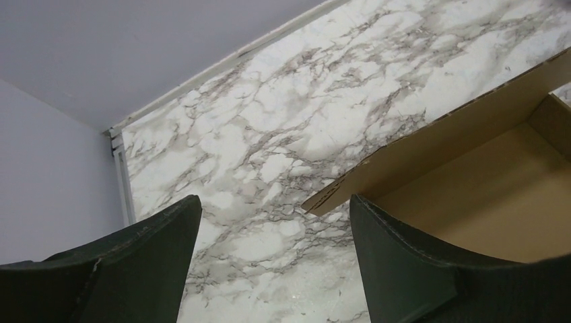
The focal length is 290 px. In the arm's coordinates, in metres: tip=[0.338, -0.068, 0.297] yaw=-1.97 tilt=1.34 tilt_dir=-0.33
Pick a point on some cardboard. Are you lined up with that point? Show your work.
Cardboard: at (468, 178)
Spot straight below the gripper: (340, 266)
Offset right in the picture ≈ 0.180 m
Offset up in the picture ≈ 0.103 m
Picture right, in the arm's axes = (cos(yaw), sin(yaw)) = (cos(-1.97), sin(-1.97)) = (-0.389, -0.921)
Picture up, in the arm's axes = (-sin(yaw), cos(yaw)) = (0.921, -0.389)
Move = offset right × picture right + offset up × picture up = 0.180 × (-0.389, -0.921) + 0.103 × (0.921, -0.389) = (0.025, -0.206) m
Goal = tip + move = (0.338, -0.068) + (0.025, -0.206) = (0.363, -0.274) m
Distance to move = √(0.025² + (-0.206)²) = 0.208 m
Lined up (within 0.02 m)? 0.208 ≥ 0.02, so no
